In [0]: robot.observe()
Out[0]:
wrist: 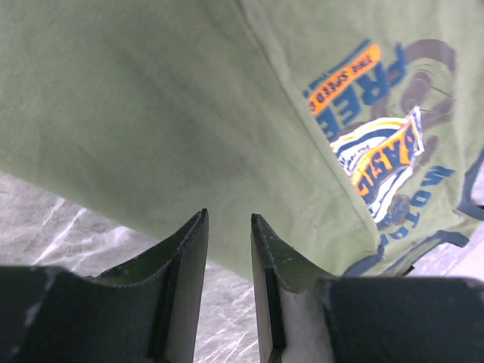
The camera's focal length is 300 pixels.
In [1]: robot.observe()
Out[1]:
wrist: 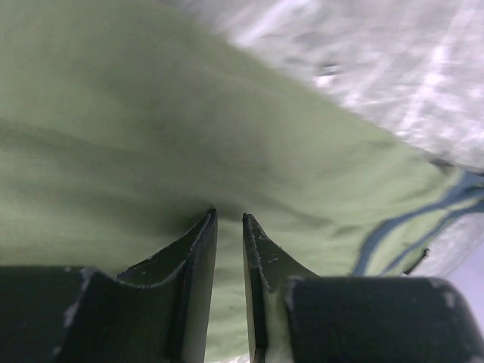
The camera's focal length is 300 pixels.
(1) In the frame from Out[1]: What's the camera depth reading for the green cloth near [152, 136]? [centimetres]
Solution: 12.4 centimeters
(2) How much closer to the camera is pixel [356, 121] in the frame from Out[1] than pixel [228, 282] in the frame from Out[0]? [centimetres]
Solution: 7.9 centimeters
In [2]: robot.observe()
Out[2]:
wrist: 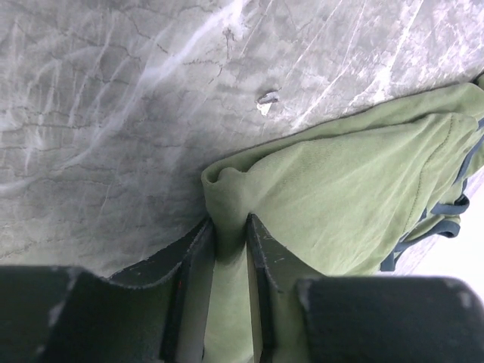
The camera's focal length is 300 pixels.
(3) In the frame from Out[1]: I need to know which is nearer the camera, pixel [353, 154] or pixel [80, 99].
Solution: Pixel [80, 99]
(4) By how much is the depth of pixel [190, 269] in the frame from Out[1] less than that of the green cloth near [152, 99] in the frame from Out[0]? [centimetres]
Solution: 5.8 centimeters
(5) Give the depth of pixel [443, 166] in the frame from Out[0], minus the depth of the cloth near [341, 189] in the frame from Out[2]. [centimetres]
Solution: 13.4 centimeters
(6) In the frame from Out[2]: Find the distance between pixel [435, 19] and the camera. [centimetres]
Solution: 17.1 centimeters
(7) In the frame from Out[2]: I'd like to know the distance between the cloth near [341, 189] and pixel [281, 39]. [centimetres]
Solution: 10.4 centimeters
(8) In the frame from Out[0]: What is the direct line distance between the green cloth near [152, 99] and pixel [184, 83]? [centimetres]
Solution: 1.7 centimeters
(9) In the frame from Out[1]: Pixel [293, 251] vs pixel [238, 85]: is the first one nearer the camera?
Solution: Nope
